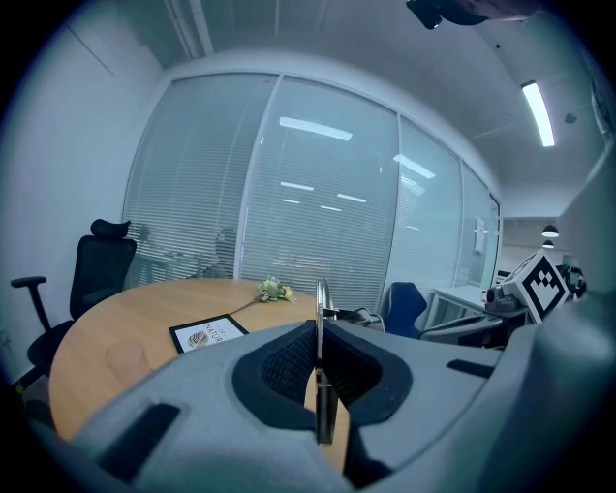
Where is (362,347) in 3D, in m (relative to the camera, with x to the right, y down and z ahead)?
(0.029, 0.053, 0.065)

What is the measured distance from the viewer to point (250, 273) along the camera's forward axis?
2.934 ft

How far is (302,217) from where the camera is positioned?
922 millimetres

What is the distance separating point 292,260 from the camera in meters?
0.933

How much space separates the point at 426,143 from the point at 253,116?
5.354 ft

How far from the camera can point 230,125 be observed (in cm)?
79.7

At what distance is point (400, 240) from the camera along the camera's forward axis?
1.052 metres

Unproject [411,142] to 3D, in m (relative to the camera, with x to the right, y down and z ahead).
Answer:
(0.958, -0.975, 1.022)

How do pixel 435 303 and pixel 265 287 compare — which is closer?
pixel 265 287

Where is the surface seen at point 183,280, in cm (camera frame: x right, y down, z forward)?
(-66.5, 18.0, 63.5)

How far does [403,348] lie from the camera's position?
5.6 cm

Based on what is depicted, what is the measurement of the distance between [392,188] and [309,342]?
1257 millimetres

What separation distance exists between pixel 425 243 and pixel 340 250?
852 millimetres

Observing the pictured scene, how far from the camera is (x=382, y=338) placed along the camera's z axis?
0.071 m

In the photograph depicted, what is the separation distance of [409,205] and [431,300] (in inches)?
39.24

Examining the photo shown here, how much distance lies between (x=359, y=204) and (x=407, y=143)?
841 millimetres

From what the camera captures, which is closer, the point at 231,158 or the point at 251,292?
the point at 251,292

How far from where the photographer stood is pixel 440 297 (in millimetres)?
1097

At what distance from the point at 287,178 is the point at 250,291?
2.330ft

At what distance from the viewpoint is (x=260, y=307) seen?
0.573 metres

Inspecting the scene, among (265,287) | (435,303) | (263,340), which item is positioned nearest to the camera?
(263,340)

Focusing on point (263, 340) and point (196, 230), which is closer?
point (263, 340)

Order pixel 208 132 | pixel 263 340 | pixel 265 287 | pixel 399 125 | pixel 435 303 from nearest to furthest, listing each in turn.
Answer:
pixel 263 340 → pixel 265 287 → pixel 208 132 → pixel 399 125 → pixel 435 303
